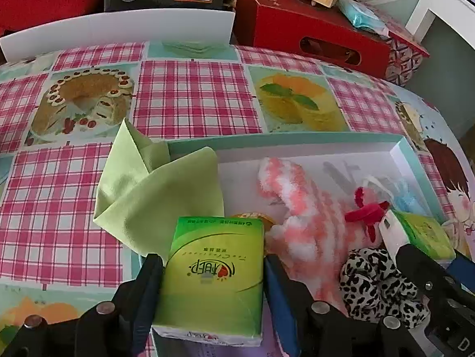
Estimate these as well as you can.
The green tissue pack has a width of 4.3 centimeters.
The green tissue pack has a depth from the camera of 10.0 centimeters.
